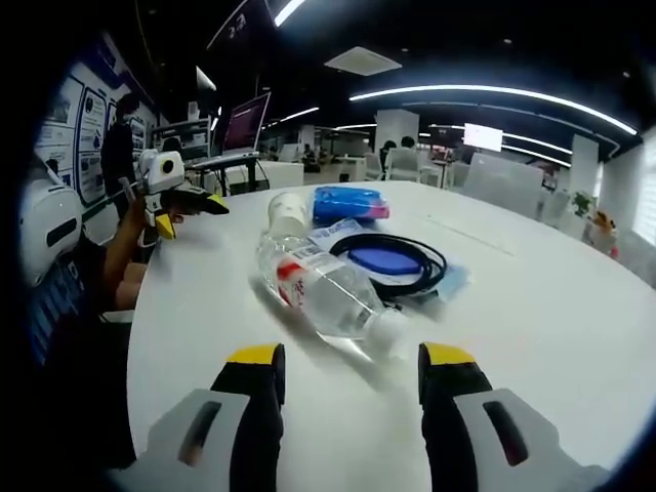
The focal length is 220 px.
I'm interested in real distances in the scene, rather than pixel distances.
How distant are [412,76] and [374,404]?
181.21 inches

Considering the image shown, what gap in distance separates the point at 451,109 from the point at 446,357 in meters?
5.712

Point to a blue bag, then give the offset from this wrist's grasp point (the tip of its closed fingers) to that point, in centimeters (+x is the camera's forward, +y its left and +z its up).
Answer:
(350, 202), offset (24.0, 0.8, 13.6)

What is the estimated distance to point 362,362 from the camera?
0.149 metres

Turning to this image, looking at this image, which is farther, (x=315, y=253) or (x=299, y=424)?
(x=315, y=253)

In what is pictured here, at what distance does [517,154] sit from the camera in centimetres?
364.8

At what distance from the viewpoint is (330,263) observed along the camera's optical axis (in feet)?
0.564

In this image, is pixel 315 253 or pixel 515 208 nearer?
pixel 315 253

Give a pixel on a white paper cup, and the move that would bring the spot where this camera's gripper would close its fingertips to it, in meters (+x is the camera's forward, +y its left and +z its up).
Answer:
(287,213), offset (0.166, 0.096, 0.106)

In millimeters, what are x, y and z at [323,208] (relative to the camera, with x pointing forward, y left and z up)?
(359, 42, 69)

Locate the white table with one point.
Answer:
(534, 308)

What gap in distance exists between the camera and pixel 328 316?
0.152 m

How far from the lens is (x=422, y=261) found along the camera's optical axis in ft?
0.838

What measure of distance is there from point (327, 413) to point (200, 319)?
0.148 m

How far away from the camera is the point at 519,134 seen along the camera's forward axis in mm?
3349

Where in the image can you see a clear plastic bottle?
[323, 291]

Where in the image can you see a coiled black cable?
(391,290)

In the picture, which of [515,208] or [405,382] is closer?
[405,382]

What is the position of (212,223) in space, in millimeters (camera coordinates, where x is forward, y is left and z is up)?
(408, 296, 57)

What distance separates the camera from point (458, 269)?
0.237 metres

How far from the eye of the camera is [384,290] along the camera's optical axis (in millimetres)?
201

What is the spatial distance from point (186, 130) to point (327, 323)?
5.123m
